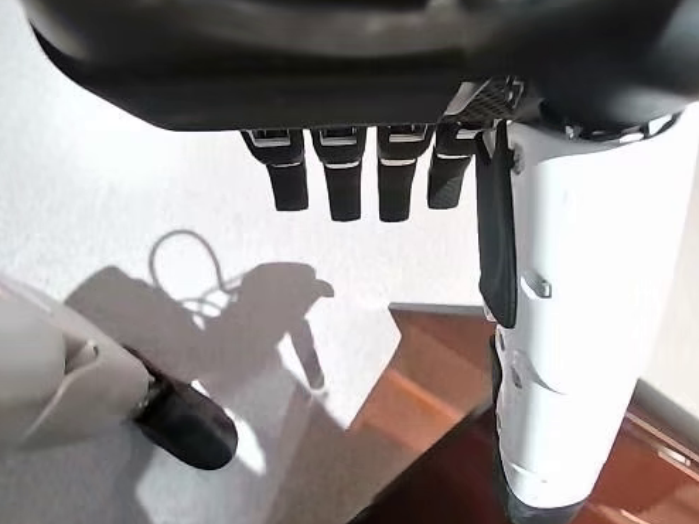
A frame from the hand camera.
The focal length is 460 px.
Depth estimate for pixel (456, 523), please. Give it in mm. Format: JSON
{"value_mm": 317}
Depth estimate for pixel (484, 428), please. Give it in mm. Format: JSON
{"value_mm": 276}
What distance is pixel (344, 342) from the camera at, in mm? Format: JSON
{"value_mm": 573}
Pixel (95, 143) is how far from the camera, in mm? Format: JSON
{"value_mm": 547}
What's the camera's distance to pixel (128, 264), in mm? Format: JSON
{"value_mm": 528}
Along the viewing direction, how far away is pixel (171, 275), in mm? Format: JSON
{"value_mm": 537}
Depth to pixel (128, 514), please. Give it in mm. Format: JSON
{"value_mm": 481}
